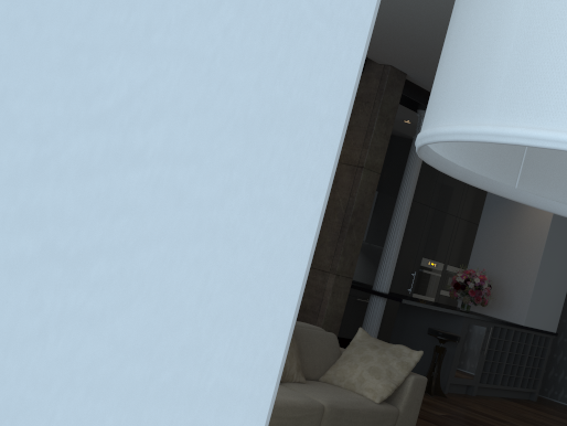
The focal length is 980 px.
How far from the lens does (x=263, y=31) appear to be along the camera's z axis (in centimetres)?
25

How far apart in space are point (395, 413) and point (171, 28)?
5981 mm

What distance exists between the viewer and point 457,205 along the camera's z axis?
565 inches

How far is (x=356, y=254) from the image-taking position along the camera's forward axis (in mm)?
9075

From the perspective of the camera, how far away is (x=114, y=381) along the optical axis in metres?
0.24

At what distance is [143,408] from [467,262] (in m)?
14.9

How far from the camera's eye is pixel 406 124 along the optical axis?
482 inches

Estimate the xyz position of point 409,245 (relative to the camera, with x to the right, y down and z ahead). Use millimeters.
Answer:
(1773, 457, 13636)

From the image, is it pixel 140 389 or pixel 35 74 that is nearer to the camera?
pixel 35 74

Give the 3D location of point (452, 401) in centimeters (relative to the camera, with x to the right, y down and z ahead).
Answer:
(181, 201, 1027)

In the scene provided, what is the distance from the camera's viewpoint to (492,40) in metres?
0.95

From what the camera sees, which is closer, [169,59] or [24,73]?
[24,73]

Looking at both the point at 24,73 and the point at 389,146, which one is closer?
the point at 24,73

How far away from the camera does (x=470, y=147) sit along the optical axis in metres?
1.32

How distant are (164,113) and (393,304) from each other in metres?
13.5

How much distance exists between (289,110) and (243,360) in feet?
0.23

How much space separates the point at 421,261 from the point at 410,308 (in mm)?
2722

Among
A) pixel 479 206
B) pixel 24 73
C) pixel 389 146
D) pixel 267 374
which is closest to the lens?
pixel 24 73

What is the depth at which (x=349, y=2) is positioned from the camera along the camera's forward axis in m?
0.28

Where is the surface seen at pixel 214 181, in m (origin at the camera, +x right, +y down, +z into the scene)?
(-0.02, -0.01, 0.25)

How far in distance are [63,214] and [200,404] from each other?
0.07m

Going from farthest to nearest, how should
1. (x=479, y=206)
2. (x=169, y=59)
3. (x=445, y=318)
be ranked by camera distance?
(x=479, y=206), (x=445, y=318), (x=169, y=59)

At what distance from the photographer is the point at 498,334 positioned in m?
11.4
